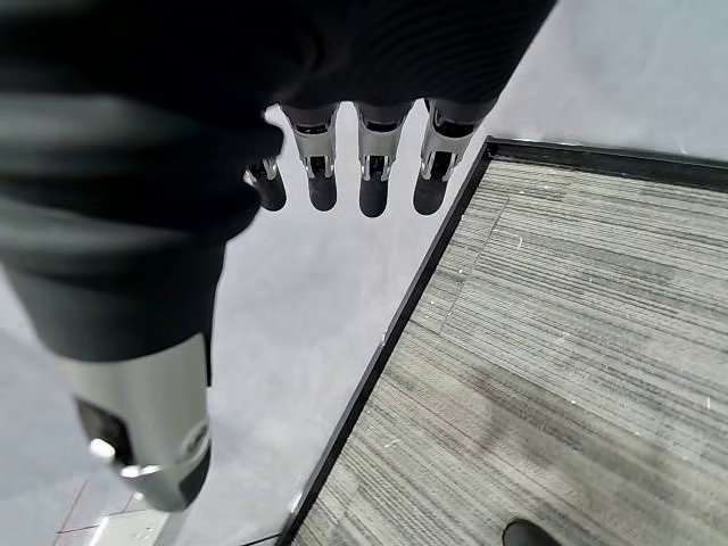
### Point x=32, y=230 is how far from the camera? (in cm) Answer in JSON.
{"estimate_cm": 5.4}

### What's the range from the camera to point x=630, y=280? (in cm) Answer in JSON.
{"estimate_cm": 58.5}

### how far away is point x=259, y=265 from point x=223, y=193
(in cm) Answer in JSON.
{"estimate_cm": 41.6}

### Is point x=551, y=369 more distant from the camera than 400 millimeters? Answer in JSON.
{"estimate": true}

